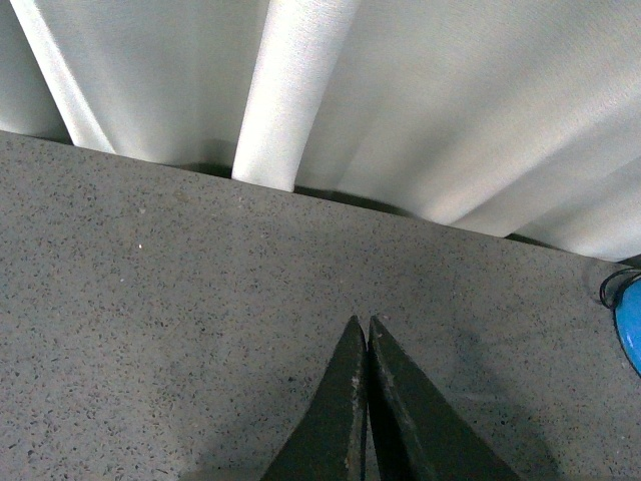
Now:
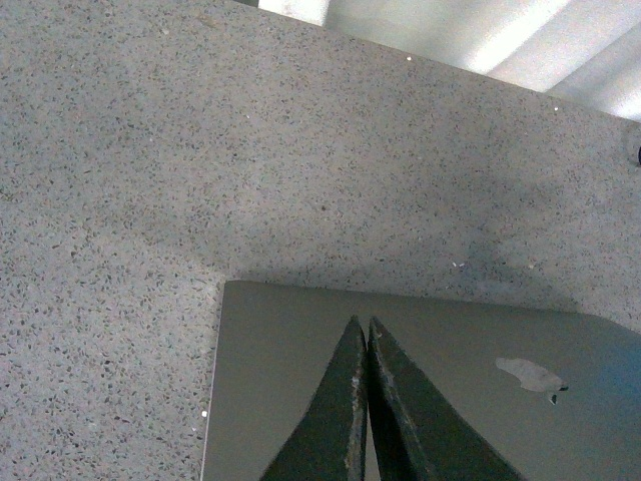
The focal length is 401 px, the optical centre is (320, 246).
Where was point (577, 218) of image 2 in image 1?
[546, 365]
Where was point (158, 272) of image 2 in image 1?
[118, 465]
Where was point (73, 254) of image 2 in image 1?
[30, 452]
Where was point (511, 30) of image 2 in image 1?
[465, 195]
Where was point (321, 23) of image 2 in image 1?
[289, 189]
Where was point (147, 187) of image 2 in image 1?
[114, 372]
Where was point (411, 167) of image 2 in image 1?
hidden
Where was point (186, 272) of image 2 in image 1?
[147, 462]
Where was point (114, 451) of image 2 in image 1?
out of view
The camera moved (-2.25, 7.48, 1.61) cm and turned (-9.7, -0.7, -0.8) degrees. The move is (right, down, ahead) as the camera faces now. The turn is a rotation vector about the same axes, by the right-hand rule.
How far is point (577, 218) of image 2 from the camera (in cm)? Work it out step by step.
Same point in image 1: (546, 365)
Lens distortion: small
With the camera's turn undone = (546, 365) rotated by (9.7, 0.7, 0.8) degrees = (543, 298)
Disparity in y = 298 - 218 = 80 px
Pixels from centre = 298 - 246 = 52 px
Depth = (focal length * move down - pixels from centre * move ahead) / disparity = (401 * 7.48 - 52 * 1.61) / 80 = (2999.48 - 83.72) / 80 = 2915.76 / 80 = 36.4 cm
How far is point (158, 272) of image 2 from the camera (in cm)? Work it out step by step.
Same point in image 1: (118, 465)
Lens distortion: small
With the camera's turn undone = (118, 465) rotated by (9.7, 0.7, 0.8) degrees = (136, 380)
Disparity in y = 380 - 272 = 108 px
Pixels from centre = 380 - 246 = 134 px
Depth = (focal length * move down - pixels from centre * move ahead) / disparity = (401 * 7.48 - 134 * 1.61) / 108 = (2999.48 - 215.74) / 108 = 2783.74 / 108 = 25.8 cm
